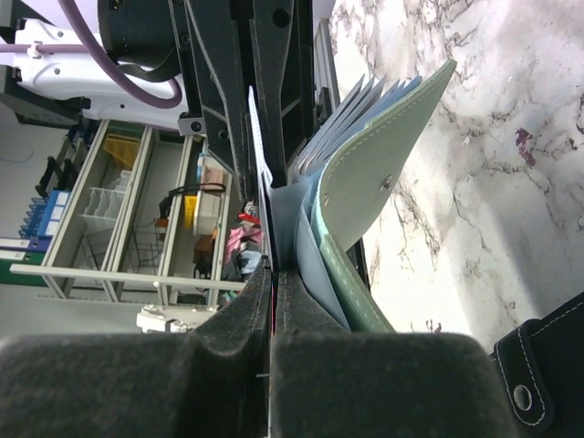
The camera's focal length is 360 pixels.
Query: depth of the point at (x=215, y=50)
A) 93 mm
B) 58 mm
C) 36 mm
D) 150 mm
Result: D
Query: Of the point at (x=211, y=123) and the point at (x=474, y=139), which is a longer way from the camera?
A) the point at (x=211, y=123)
B) the point at (x=474, y=139)
Result: B
Query: For this image, is the camera closer to the point at (x=339, y=18) or not, when compared with the point at (x=508, y=419)?
A) No
B) Yes
Result: A
